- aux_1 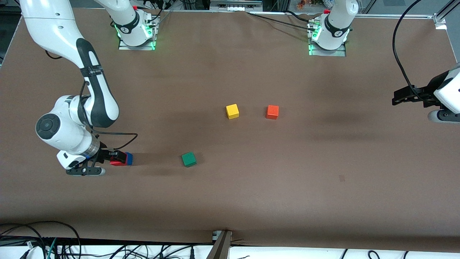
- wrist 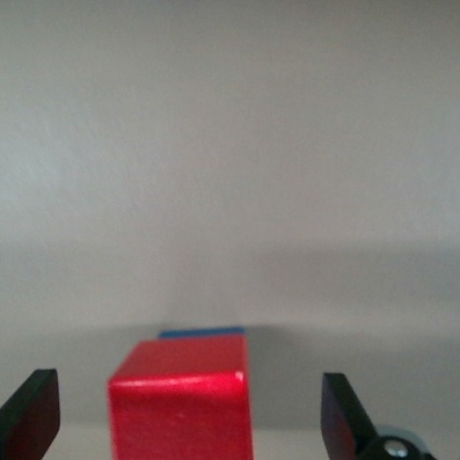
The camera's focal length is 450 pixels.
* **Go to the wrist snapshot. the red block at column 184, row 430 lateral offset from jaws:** Left: 0.4 centimetres.
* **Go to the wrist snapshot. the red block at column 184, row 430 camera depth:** 16.5 centimetres.
